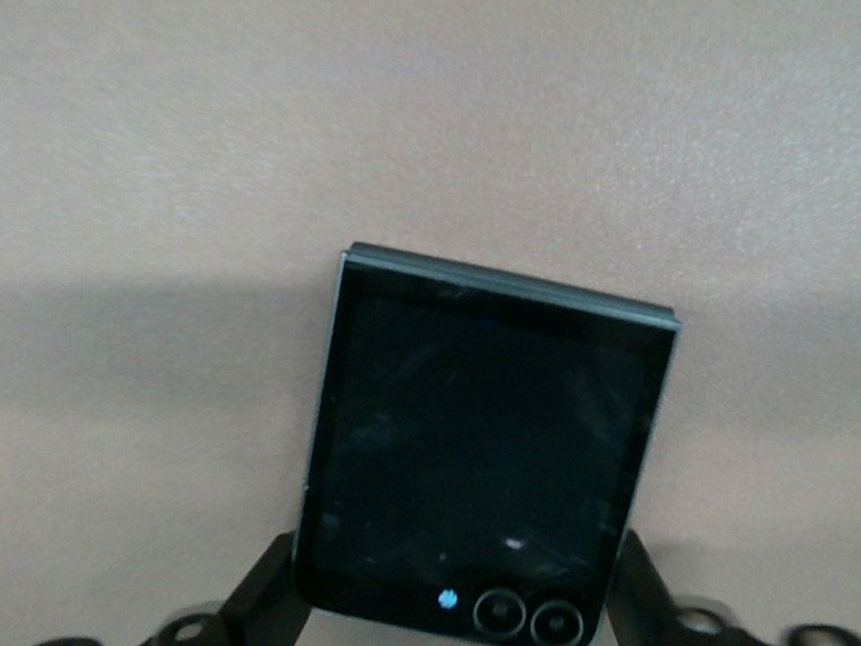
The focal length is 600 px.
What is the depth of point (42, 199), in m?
0.14
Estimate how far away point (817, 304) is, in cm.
13.6
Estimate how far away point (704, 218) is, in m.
0.14
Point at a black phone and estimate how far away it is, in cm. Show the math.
Location: (485, 421)
Opposite edges: (439, 632), (514, 274)
Apparent span = √((514 − 439)² + (632 − 274)²) = 366 px
Physical span ≈ 8.4 cm
Distance from the camera = focal length × physical span ÷ apparent span = 600 × 8.4 ÷ 366 = 13.8 cm
